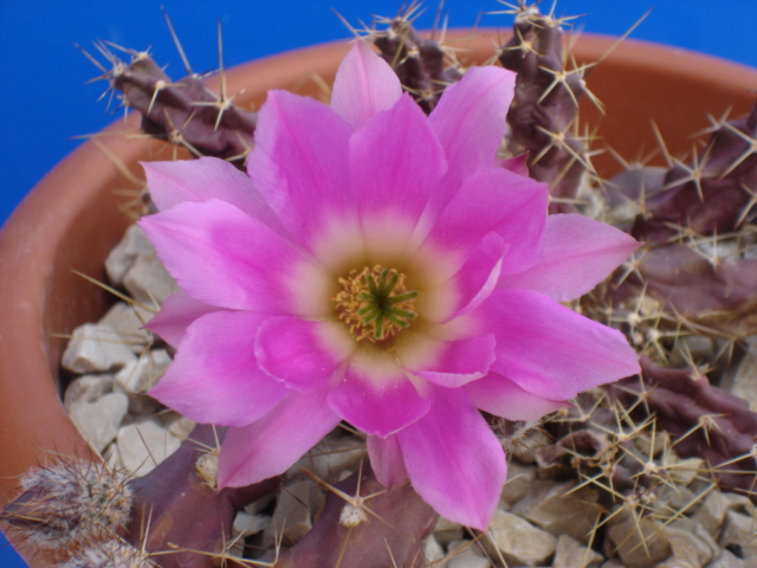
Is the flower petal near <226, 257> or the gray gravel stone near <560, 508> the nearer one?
the flower petal
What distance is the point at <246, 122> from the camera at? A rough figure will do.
22 cm
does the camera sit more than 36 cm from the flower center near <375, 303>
no
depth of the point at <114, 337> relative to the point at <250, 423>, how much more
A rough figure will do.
9 cm
